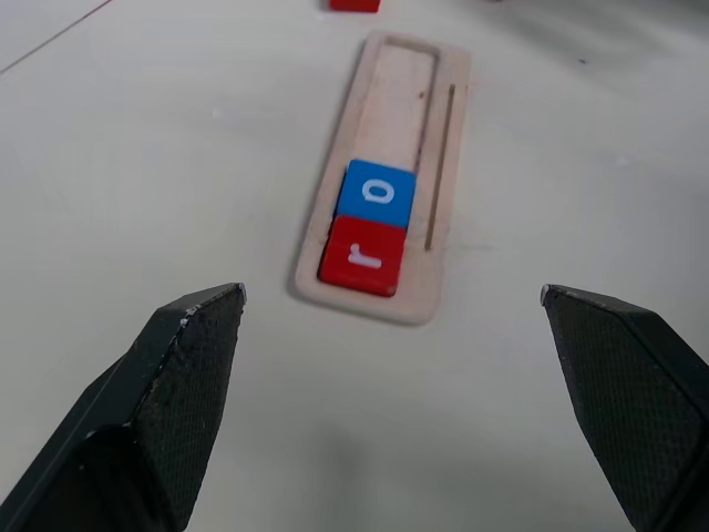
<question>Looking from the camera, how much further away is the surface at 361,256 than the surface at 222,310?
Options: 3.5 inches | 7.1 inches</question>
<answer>3.5 inches</answer>
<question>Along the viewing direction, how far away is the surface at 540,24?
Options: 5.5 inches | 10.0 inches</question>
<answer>10.0 inches</answer>
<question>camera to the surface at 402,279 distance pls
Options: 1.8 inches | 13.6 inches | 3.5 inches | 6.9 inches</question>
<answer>6.9 inches</answer>
